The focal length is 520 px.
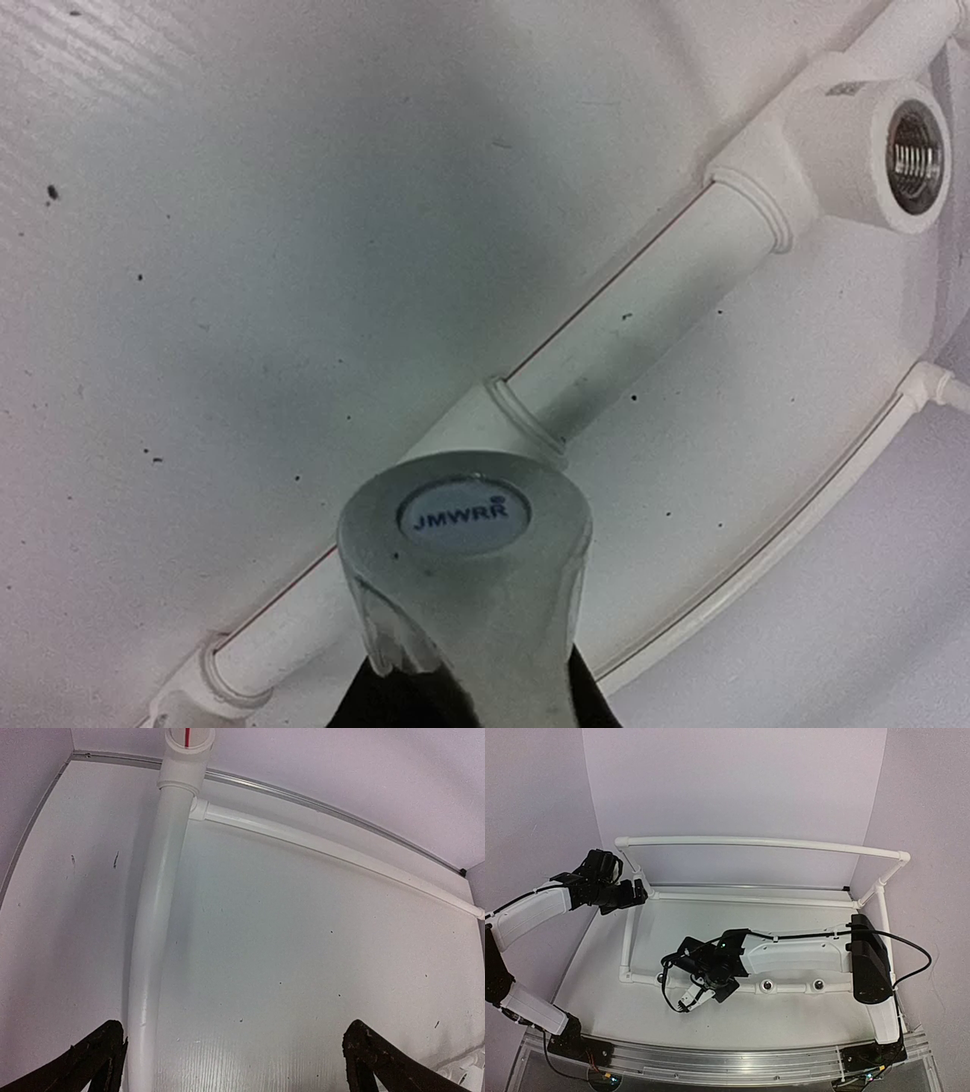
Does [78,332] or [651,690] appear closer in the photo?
[78,332]

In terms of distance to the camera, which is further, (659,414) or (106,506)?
(659,414)

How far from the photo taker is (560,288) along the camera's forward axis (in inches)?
5.66

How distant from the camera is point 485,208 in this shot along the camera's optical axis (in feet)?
0.393

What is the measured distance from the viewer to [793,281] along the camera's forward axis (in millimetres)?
198

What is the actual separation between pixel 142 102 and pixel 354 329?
0.071 meters

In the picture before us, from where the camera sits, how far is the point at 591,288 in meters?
0.149

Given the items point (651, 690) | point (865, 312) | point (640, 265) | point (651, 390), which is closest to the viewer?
point (640, 265)

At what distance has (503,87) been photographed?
10.3 centimetres

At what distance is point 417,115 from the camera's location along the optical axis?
0.328 ft

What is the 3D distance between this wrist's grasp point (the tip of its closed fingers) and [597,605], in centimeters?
26.5

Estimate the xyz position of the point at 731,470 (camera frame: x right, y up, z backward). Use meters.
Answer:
(0.154, -0.062, -0.283)

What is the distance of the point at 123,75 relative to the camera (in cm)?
7.0

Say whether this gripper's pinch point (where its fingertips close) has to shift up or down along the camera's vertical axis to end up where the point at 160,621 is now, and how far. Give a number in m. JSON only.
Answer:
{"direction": "down", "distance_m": 0.044}

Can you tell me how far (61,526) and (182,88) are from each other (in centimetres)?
12.5

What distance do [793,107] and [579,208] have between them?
0.064 meters

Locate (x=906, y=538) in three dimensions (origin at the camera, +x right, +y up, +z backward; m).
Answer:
(0.496, -0.199, -0.433)

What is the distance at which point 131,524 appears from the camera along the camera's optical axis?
12.6 centimetres

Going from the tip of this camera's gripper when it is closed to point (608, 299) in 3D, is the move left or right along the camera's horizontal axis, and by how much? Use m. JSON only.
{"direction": "right", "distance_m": 0.035}

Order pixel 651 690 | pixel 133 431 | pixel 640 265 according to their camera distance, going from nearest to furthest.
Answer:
pixel 133 431
pixel 640 265
pixel 651 690

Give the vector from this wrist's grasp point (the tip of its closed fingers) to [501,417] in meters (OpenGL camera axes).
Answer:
(0.006, 0.036, -0.051)

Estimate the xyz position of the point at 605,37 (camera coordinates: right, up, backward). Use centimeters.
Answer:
(3.1, 7.7, -10.4)

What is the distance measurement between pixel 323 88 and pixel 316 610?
0.139 metres

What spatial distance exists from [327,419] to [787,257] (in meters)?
0.185

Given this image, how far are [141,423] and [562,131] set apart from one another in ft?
0.412

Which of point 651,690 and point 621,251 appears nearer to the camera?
point 621,251

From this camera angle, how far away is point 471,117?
0.344 ft
